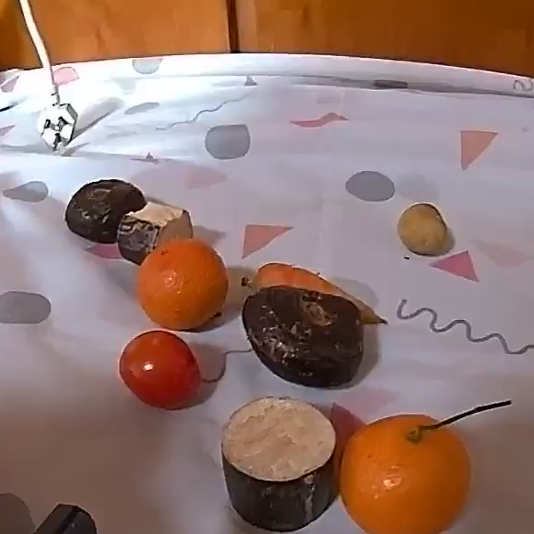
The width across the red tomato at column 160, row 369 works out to 3.1cm.
